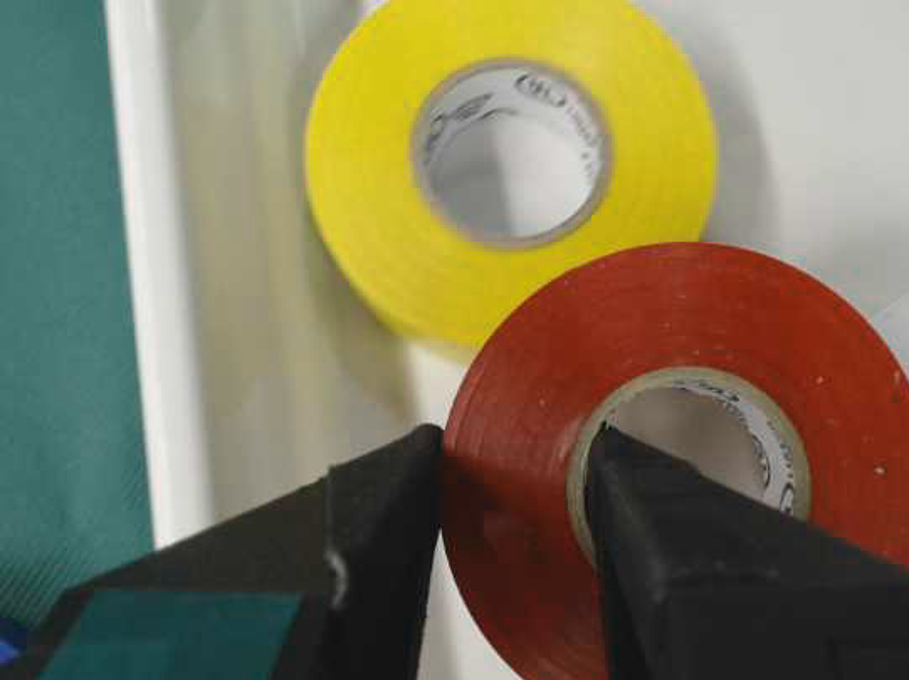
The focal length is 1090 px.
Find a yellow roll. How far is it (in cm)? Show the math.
Location: (592, 62)
Edges: (319, 229), (681, 52)
Size in pixels = √((681 - 319)² + (229 - 52)²) = 403 px
Physical size ≈ 7.5 cm
Depth = focal length · physical size / size in pixels = 1090 · 7.5 / 403 = 20.3 cm
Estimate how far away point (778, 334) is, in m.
0.15
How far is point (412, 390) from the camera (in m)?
0.21
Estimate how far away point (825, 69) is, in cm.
22.5
